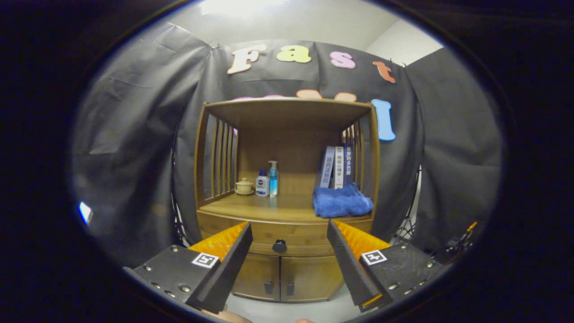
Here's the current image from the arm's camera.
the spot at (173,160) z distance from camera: 64.3 cm.
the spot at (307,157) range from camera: 75.2 cm.
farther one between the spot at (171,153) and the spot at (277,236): The spot at (171,153).
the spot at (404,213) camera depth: 81.2 cm.
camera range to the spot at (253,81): 72.5 cm.
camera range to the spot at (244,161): 75.6 cm.
